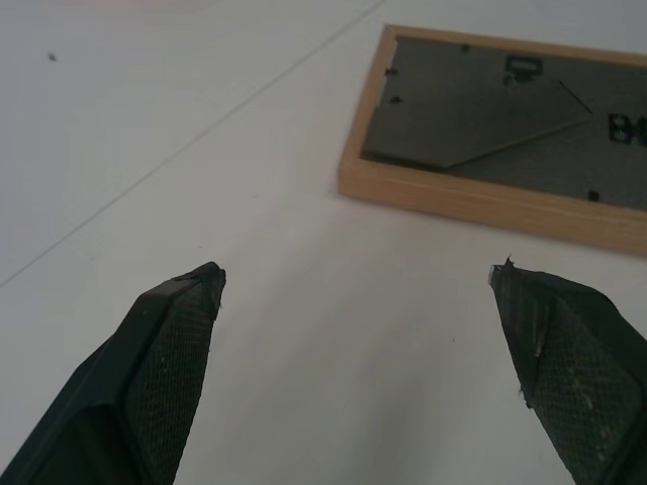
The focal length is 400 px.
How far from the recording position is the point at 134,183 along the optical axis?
0.225 metres

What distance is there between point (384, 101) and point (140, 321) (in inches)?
6.93

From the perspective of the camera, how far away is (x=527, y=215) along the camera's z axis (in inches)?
6.91

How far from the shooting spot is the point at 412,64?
221mm

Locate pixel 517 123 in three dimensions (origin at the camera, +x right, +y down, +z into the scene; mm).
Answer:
(94, -59, 193)

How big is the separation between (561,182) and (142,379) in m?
0.183

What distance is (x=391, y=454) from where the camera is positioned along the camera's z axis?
140 millimetres

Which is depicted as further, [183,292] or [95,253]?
[95,253]

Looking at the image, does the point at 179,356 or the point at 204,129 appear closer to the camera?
the point at 179,356

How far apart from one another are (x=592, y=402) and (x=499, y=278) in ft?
0.119

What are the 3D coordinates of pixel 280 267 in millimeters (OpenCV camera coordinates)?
(-20, 11, 185)

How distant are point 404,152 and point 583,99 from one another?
99 mm

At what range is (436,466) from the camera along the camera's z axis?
135mm

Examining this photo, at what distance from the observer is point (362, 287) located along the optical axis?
6.87 inches

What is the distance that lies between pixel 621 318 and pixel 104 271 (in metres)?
0.207

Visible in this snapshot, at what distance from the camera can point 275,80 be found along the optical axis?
0.256 metres

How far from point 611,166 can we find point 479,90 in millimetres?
72

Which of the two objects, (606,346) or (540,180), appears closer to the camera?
(606,346)

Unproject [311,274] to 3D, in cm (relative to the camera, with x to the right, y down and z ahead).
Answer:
(-0.5, 1.4, 18.1)

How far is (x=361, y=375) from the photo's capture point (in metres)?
0.154

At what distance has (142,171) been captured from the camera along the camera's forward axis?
0.229 metres
